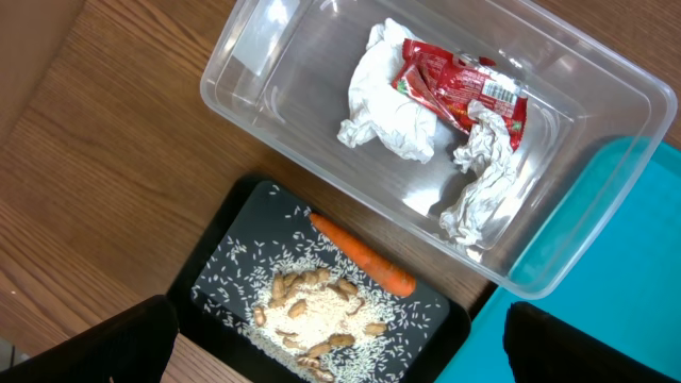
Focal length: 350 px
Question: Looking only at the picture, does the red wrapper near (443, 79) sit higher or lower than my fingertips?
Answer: In the picture, the red wrapper near (443, 79) appears higher than the fingertips.

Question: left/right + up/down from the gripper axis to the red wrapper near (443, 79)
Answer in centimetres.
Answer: The gripper should go 9.1 centimetres right and 2.8 centimetres up.

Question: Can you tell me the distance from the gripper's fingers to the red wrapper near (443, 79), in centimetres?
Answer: The red wrapper near (443, 79) is 26.9 centimetres away.

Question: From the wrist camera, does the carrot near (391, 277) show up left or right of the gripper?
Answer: The answer is right.

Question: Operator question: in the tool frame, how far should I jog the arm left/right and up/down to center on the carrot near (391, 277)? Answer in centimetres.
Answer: In gripper coordinates, pointing the fingers straight at the carrot near (391, 277) calls for a shift of 4.9 centimetres right and 15.5 centimetres down.

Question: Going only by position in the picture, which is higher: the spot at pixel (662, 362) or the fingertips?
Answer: In the picture, the fingertips appear higher than the spot at pixel (662, 362).

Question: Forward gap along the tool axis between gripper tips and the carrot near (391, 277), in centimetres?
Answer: 20.2 centimetres or so.

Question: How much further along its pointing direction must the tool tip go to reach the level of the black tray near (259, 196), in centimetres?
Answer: 26.2 centimetres more.

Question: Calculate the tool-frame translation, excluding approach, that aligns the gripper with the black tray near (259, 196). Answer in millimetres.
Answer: In gripper coordinates, pointing the fingers straight at the black tray near (259, 196) calls for a shift of 89 millimetres left and 95 millimetres down.

